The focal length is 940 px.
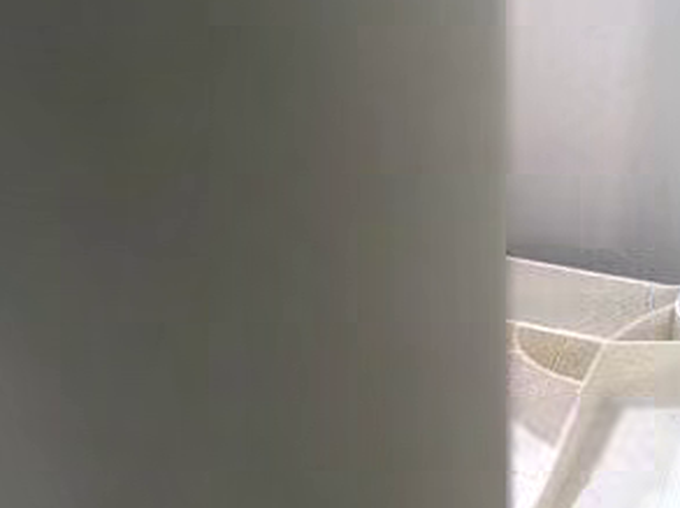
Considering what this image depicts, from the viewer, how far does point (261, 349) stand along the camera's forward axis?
0.07 m

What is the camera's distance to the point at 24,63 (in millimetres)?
65

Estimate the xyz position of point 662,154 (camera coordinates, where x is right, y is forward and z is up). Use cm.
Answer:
(15.1, 42.9, 4.6)

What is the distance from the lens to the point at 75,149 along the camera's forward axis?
0.07m

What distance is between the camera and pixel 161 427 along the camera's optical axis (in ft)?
0.20

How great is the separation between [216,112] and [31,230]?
0.060 ft

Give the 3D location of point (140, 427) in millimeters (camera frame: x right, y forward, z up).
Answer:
(-13, 61, -11)

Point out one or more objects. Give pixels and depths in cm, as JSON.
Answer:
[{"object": "leg", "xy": [54, 286], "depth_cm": 6.3}]

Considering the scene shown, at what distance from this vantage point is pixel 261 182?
0.253 ft

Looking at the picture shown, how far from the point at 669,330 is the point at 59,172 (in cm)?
41.2

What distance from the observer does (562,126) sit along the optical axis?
460 millimetres

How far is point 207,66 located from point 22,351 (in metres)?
0.03

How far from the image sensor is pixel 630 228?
45.0 centimetres

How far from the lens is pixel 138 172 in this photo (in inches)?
2.67
